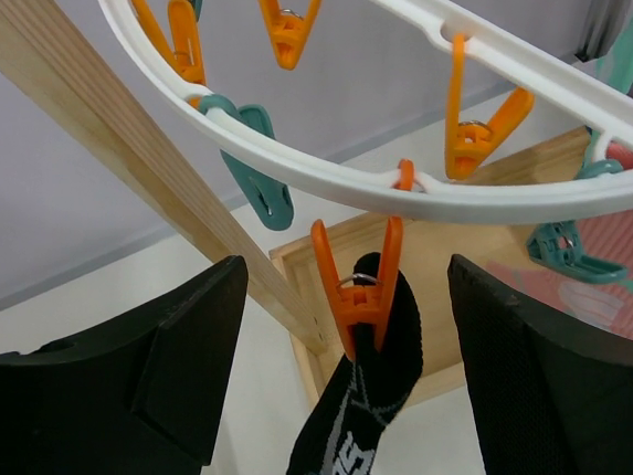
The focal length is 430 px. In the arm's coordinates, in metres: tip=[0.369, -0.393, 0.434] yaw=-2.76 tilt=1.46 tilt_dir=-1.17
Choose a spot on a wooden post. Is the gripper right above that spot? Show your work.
Wooden post: at (31, 41)
Going straight down, the gripper lands at: (343, 266)
Gap right in the image ≈ -0.104 m
Gap up in the image ≈ 0.070 m
Image right, in the arm's axes = (cos(yaw), sin(yaw)) = (cos(-2.76), sin(-2.76)) = (-0.928, -0.372)
Image up, in the arm's axes = (-sin(yaw), cos(yaw)) = (0.372, -0.928)
Move = gap right × image right + gap up × image up = -0.104 × (-0.928, -0.372) + 0.070 × (0.372, -0.928) = (0.123, -0.026) m
New position = tip + move = (0.369, -0.393) + (0.123, -0.026) = (0.492, -0.419) m
Distance to move = √(0.123² + (-0.026)²) = 0.126 m
Lined up (within 0.02 m)? 0.126 ≥ 0.02, so no
